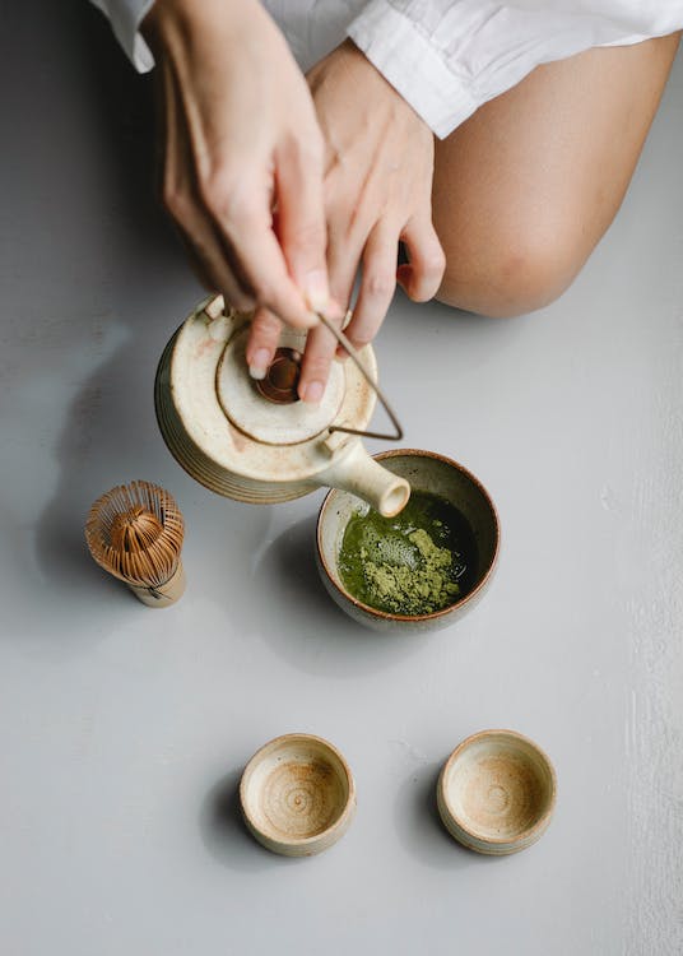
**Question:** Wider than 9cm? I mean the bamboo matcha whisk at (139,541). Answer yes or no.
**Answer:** no

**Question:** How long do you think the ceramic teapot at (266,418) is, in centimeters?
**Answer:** 16.2cm

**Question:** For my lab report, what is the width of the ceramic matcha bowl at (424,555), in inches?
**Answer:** 4.7in

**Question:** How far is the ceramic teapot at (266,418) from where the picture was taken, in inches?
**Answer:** 34.7in

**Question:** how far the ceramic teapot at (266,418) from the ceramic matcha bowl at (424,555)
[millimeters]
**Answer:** 200mm

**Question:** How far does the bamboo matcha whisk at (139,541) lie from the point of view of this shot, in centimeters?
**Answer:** 96.3cm

